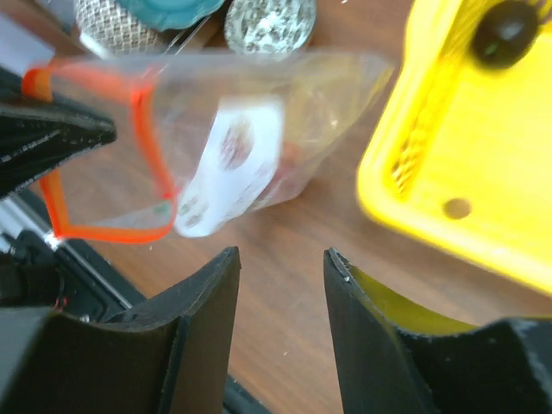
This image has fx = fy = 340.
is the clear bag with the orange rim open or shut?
Open

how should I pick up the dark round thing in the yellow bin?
Grip it gently around its sides and lift it straight up so it clears the bin walls.

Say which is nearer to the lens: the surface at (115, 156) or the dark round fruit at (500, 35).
dark round fruit at (500, 35)

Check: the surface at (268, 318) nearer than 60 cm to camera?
yes

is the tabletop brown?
Yes, it's brown

